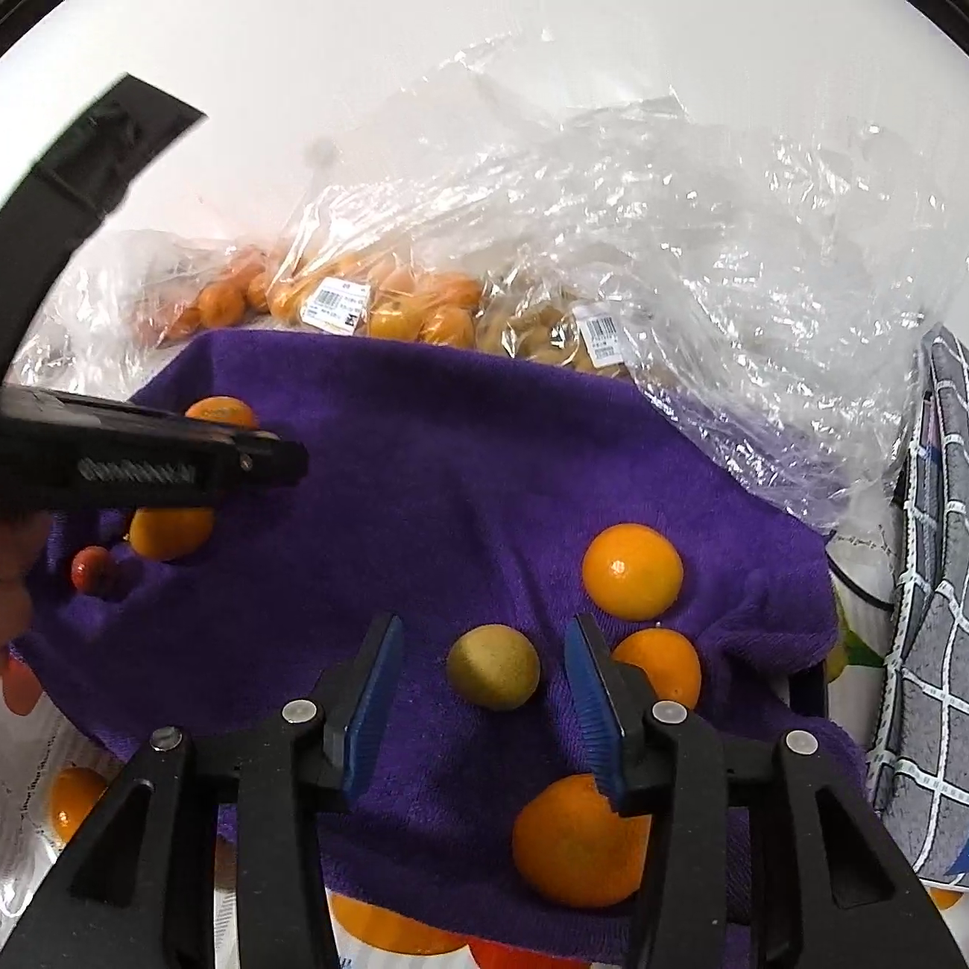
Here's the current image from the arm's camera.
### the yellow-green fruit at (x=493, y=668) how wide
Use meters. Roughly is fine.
0.03 m

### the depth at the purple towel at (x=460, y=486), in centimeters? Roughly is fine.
20 cm

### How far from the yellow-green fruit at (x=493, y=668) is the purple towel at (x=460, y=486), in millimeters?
91 mm

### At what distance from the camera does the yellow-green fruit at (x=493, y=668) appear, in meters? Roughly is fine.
0.13 m

